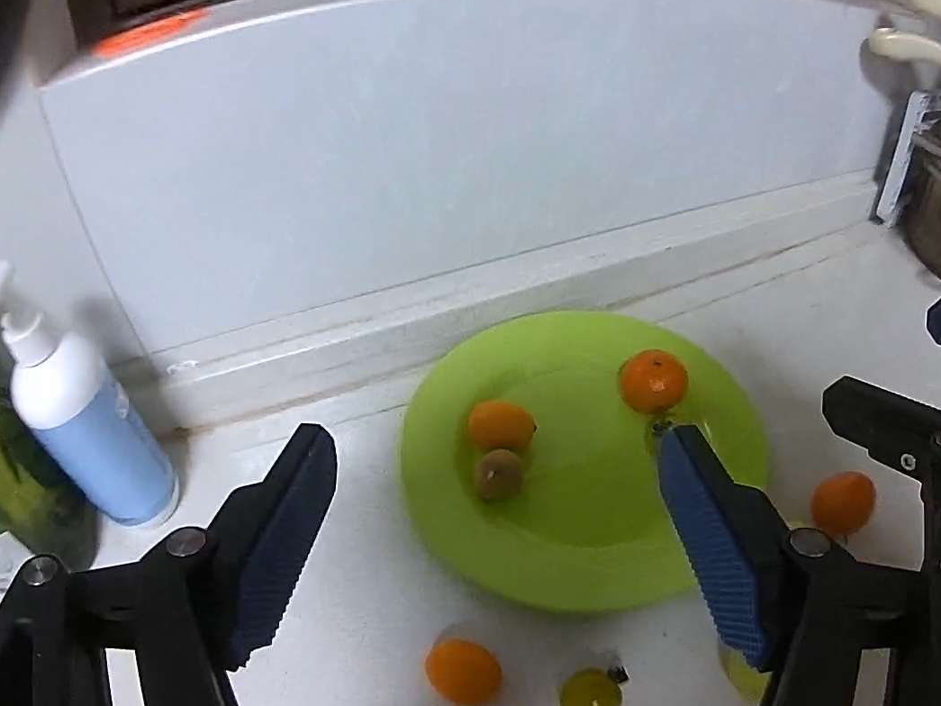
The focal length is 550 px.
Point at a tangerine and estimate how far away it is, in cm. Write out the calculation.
Location: (654, 381)
Opposite edges: (626, 402), (679, 362)
Apparent size = sqrt((679 - 626)^2 + (402 - 362)^2) = 66 px
Actual size ≈ 4.1 cm
Distance from the camera = focal length * actual size / apparent size = 550 * 4.1 / 66 = 34.2 cm
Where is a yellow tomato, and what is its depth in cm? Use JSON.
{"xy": [591, 698], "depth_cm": 19.1}
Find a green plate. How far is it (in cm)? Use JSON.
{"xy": [593, 561], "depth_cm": 25.9}
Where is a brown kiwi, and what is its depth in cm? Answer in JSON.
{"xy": [498, 474], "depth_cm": 28.6}
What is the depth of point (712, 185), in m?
0.426
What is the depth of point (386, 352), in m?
0.370
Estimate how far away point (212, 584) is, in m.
0.067
